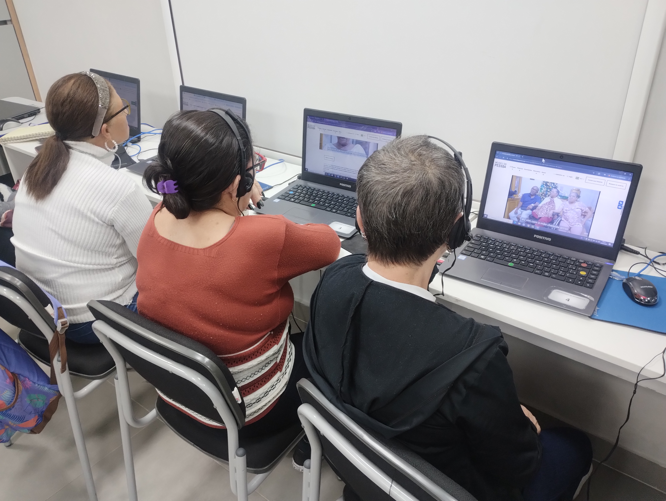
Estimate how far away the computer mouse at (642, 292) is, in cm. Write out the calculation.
Edge pixels: (622, 282), (658, 299)
Actual span ≈ 8.5 cm
Span in the image = √((658 − 622)² + (299 − 282)²) = 40 px
Focal length ≈ 540 px
Depth = focal length × actual span / span in the image = 540 × 8.5 / 40 = 114.8 cm
